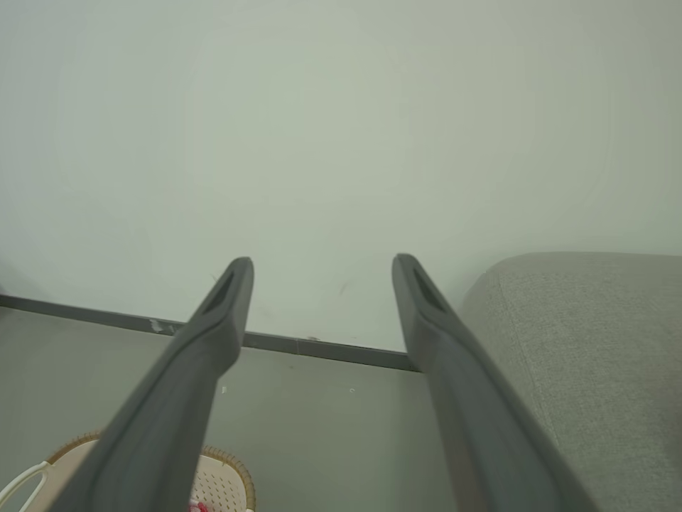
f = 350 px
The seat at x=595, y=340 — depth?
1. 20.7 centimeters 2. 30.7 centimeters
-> 2
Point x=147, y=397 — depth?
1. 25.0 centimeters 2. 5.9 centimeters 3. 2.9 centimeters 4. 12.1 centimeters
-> 2
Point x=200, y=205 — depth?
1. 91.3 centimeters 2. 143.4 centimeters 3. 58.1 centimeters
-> 3
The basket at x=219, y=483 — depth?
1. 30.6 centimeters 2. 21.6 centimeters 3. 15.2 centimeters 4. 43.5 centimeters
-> 4
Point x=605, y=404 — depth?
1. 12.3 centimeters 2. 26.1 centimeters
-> 2
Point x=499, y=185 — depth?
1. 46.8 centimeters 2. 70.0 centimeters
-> 1
